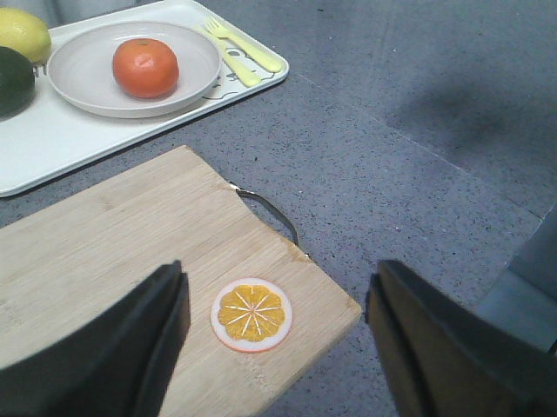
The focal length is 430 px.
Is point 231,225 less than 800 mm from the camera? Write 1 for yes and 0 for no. 1
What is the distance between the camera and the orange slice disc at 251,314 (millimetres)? 308 mm
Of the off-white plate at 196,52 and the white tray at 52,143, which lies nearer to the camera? the white tray
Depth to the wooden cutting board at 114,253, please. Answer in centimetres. 34.1 cm
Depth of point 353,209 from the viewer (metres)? 0.409 m
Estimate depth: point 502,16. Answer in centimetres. 73.7 cm
